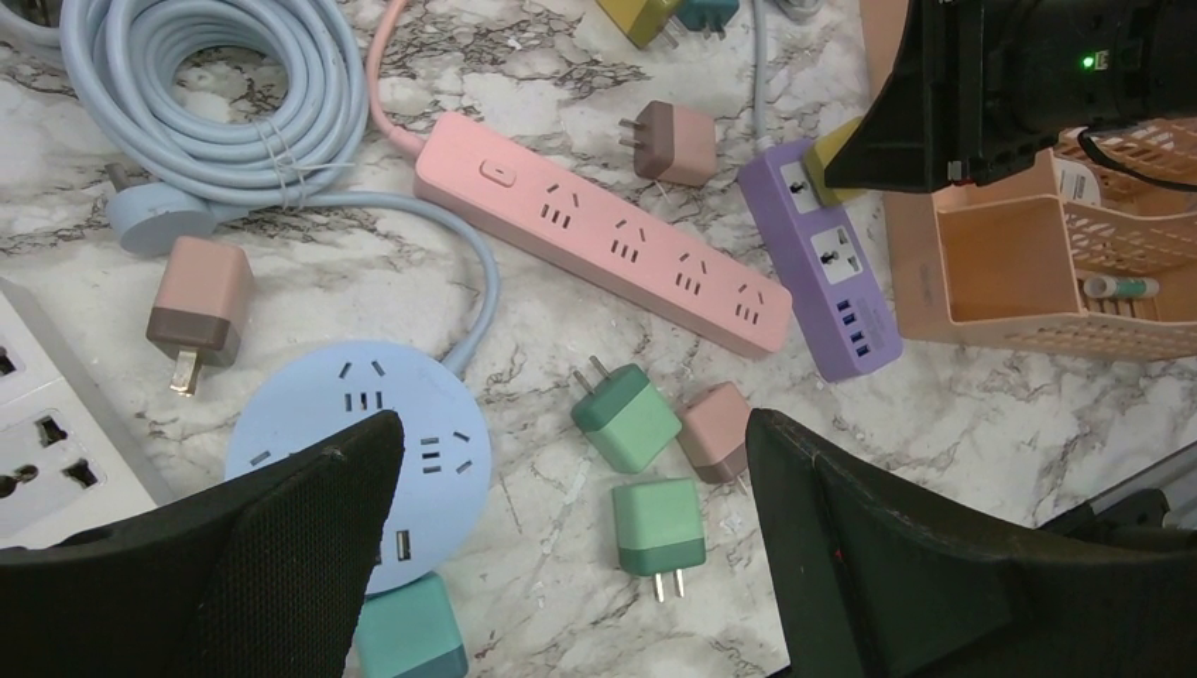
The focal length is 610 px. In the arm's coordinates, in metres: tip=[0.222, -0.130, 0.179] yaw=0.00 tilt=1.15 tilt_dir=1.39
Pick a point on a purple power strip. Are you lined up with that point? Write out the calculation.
Purple power strip: at (841, 310)
Spot straight below the gripper: (464, 455)
Error right in the image ≈ 0.235 m
Error up in the image ≈ 0.097 m
Image right, in the arm's axes = (cos(yaw), sin(yaw)) = (cos(0.00), sin(0.00)) = (1.000, 0.000)
Image up, in the arm's axes = (-sin(yaw), cos(yaw)) = (0.000, 1.000)
Move = error right × image right + error up × image up = 0.235 × (1.000, 0.000) + 0.097 × (0.000, 1.000) = (0.235, 0.097) m
Target = tip + move = (0.222, -0.130) + (0.235, 0.097) = (0.457, -0.033) m
Length of the move = √(0.235² + 0.097²) = 0.254 m
Lined up (within 0.02 m)? 0.254 ≥ 0.02, so no
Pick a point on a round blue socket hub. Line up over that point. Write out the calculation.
Round blue socket hub: at (359, 377)
Spot straight below the gripper: (464, 455)
Error right in the image ≈ -0.048 m
Error up in the image ≈ 0.032 m
Image right, in the arm's axes = (cos(yaw), sin(yaw)) = (cos(0.00), sin(0.00)) = (1.000, 0.000)
Image up, in the arm's axes = (-sin(yaw), cos(yaw)) = (0.000, 1.000)
Move = error right × image right + error up × image up = -0.048 × (1.000, 0.000) + 0.032 × (0.000, 1.000) = (-0.048, 0.032) m
Target = tip + move = (0.222, -0.130) + (-0.048, 0.032) = (0.174, -0.098) m
Length of the move = √((-0.048)² + 0.032²) = 0.058 m
Lined up to begin with (within 0.02 m)? 0.058 ≥ 0.02, so no
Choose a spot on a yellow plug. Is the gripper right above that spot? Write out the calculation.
Yellow plug: at (833, 197)
Spot straight below the gripper: (464, 455)
Error right in the image ≈ 0.225 m
Error up in the image ≈ 0.168 m
Image right, in the arm's axes = (cos(yaw), sin(yaw)) = (cos(0.00), sin(0.00)) = (1.000, 0.000)
Image up, in the arm's axes = (-sin(yaw), cos(yaw)) = (0.000, 1.000)
Move = error right × image right + error up × image up = 0.225 × (1.000, 0.000) + 0.168 × (0.000, 1.000) = (0.225, 0.168) m
Target = tip + move = (0.222, -0.130) + (0.225, 0.168) = (0.447, 0.038) m
Length of the move = √(0.225² + 0.168²) = 0.281 m
Lined up (within 0.02 m)? 0.281 ≥ 0.02, so no
